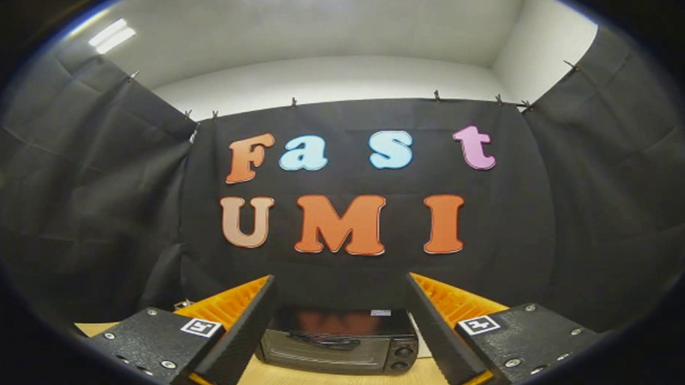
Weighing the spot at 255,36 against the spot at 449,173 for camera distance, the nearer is the spot at 449,173.
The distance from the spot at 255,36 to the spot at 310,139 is 181cm.
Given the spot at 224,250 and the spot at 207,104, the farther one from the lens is the spot at 207,104.
